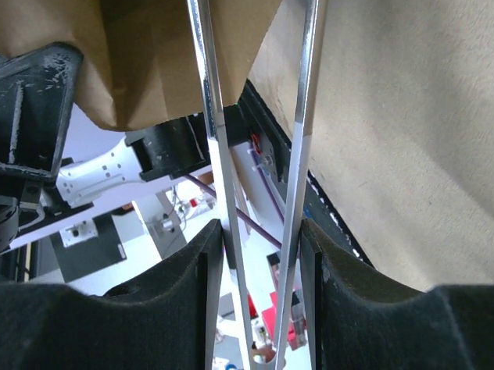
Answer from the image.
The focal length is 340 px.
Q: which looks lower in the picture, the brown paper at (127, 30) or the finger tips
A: The finger tips
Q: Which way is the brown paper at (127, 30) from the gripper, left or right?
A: Left
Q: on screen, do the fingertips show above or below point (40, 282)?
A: Above
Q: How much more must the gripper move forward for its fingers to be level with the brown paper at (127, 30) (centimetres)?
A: 11.0 centimetres
